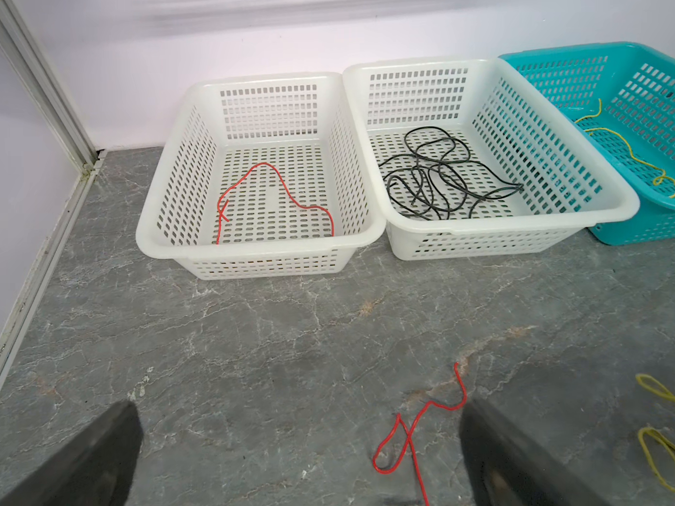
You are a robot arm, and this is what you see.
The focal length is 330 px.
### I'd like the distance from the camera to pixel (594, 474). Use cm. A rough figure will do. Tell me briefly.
Roughly 33cm from the viewpoint.

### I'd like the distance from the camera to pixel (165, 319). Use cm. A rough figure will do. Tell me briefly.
Roughly 38cm from the viewpoint.

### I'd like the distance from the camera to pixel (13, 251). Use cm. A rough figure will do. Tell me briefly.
Roughly 40cm from the viewpoint.

